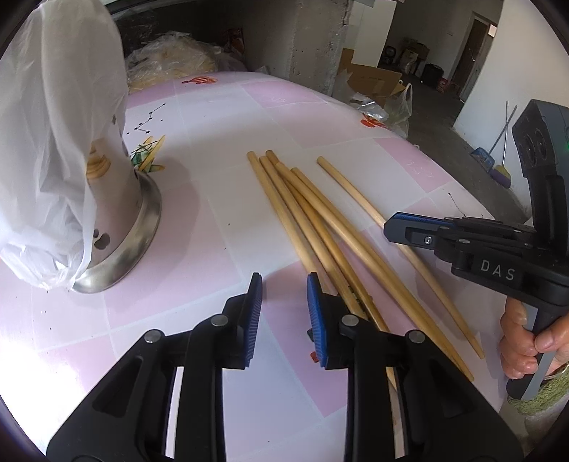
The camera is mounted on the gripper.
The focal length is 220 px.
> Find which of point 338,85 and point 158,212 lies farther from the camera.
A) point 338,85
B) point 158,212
A
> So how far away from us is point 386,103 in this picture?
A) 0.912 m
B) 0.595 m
A
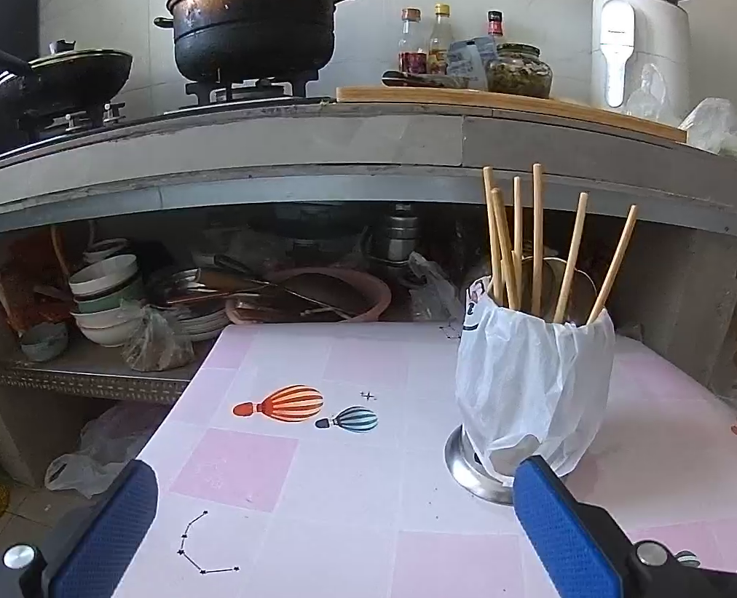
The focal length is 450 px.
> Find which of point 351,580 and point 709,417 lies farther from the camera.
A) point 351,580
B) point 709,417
B
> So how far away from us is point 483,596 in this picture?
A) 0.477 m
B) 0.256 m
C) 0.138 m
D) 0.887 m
B
